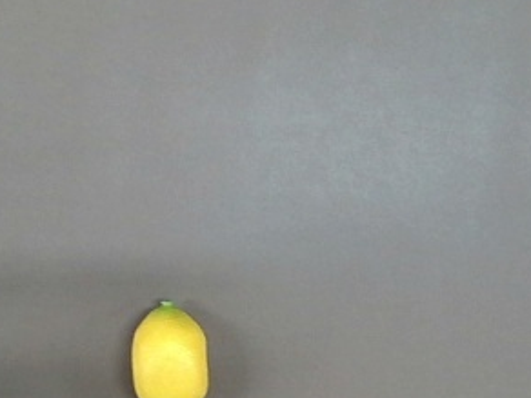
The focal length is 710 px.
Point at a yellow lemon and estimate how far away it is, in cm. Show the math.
Location: (170, 344)
Endpoints: (131, 363), (206, 358)
Apparent span = √((206 - 131)² + (363 - 358)²) = 75 px
Physical span ≈ 5.7 cm
Depth = focal length · physical span / apparent span = 710 · 5.7 / 75 = 54.0 cm
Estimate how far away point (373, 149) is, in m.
0.574
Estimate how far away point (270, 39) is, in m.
0.565
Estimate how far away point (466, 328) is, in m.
0.590
